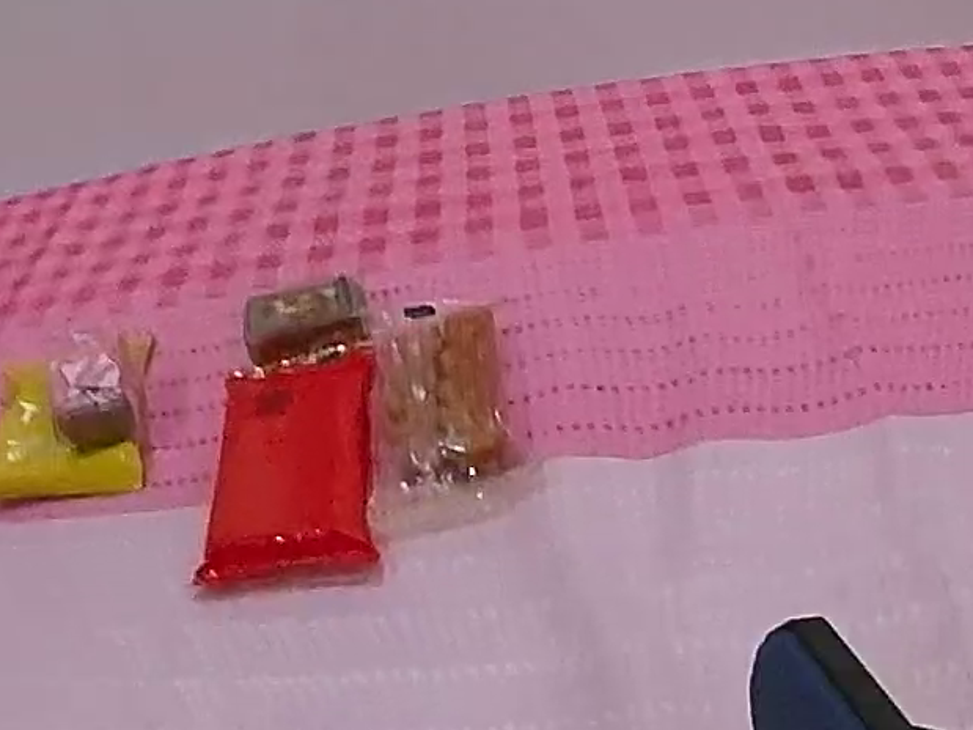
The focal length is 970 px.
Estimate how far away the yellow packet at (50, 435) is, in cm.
39.4
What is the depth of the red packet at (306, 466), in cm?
35.6
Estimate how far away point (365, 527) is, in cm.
31.5
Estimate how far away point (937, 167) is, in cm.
39.3
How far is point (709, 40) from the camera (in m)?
0.510
